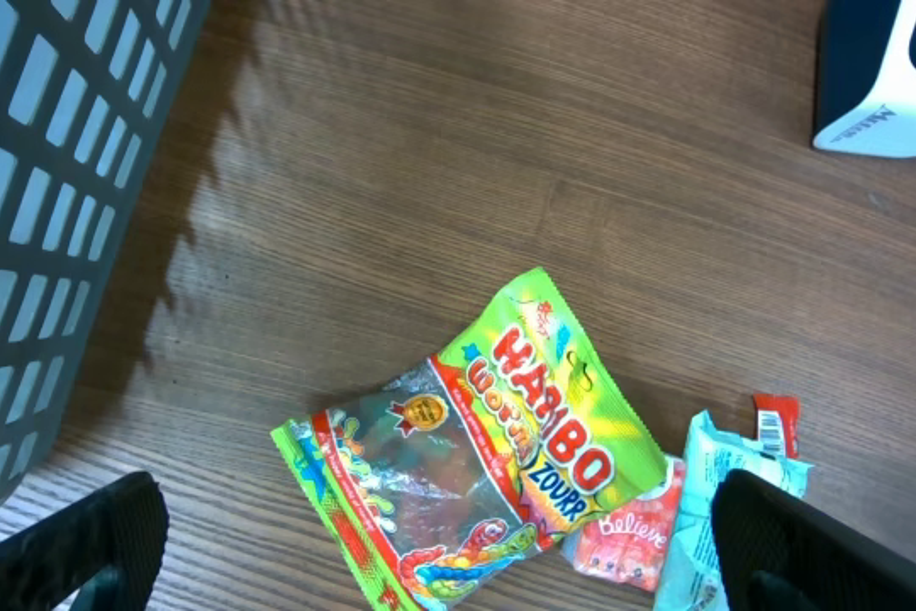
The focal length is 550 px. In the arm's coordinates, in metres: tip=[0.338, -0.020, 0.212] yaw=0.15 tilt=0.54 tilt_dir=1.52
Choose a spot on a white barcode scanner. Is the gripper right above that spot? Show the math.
White barcode scanner: at (899, 104)
Going straight down, the gripper lands at: (394, 396)
Error right in the image ~ 0.281 m
Error up in the image ~ 0.167 m
Image right, in the arm's axes = (cos(yaw), sin(yaw)) = (cos(0.15), sin(0.15)) = (0.989, 0.149)
Image up, in the arm's axes = (-sin(yaw), cos(yaw)) = (-0.149, 0.989)
Move = error right * image right + error up * image up = 0.281 * (0.989, 0.149) + 0.167 * (-0.149, 0.989) = (0.253, 0.207) m
New position = tip + move = (0.338, -0.020) + (0.253, 0.207) = (0.591, 0.187) m
Distance to move = sqrt(0.253**2 + 0.207**2) = 0.327 m
Lined up (within 0.02 m)? 0.327 >= 0.02, so no
